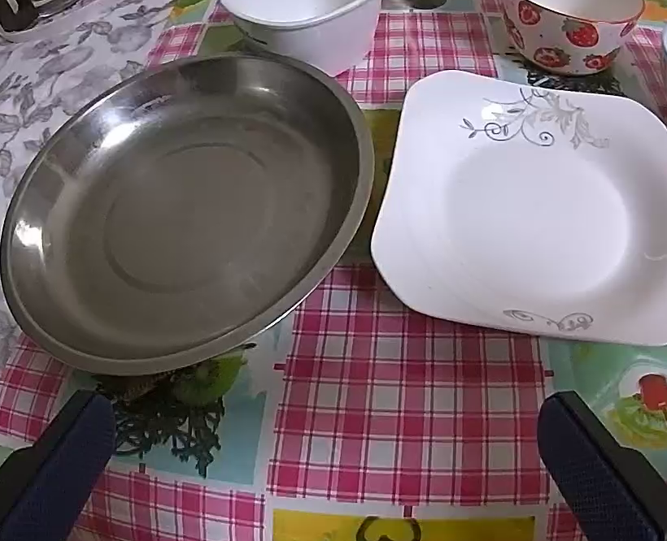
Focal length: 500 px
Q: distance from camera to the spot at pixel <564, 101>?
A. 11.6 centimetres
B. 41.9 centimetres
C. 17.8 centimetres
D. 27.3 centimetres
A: D. 27.3 centimetres
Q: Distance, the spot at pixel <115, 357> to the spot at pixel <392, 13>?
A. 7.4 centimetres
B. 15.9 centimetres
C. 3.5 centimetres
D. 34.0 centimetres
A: D. 34.0 centimetres
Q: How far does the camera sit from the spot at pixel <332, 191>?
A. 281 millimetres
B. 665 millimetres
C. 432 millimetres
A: A. 281 millimetres
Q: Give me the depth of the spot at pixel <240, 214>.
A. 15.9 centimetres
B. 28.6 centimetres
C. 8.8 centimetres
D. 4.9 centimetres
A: B. 28.6 centimetres
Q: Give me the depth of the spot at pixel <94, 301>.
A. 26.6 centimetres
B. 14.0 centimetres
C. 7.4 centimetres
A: A. 26.6 centimetres
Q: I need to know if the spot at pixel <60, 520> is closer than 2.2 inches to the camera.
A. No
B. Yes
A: A. No
